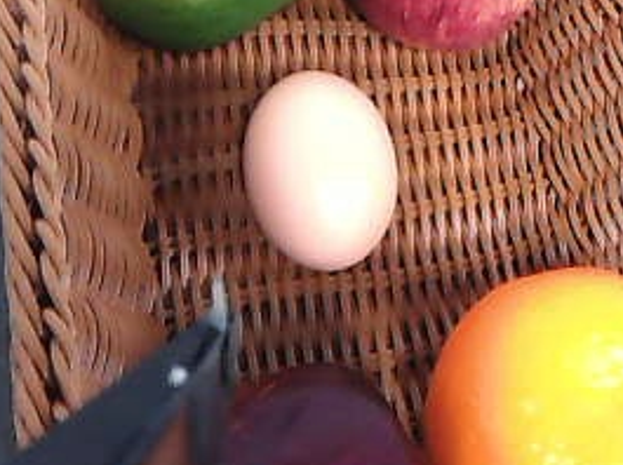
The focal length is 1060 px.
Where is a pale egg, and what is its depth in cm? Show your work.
Position in the image: (320, 170)
Edges: (319, 73), (319, 266)
Span in the image = 266 - 73 = 193 px
Real span ~ 5.7 cm
Distance from the camera = focal length * real span / span in the image = 1060 * 5.7 / 193 = 31.3 cm
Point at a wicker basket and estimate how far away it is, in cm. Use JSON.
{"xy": [67, 228], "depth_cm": 25.4}
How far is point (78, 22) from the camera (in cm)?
30.3
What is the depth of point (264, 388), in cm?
25.2
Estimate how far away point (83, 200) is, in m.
0.270
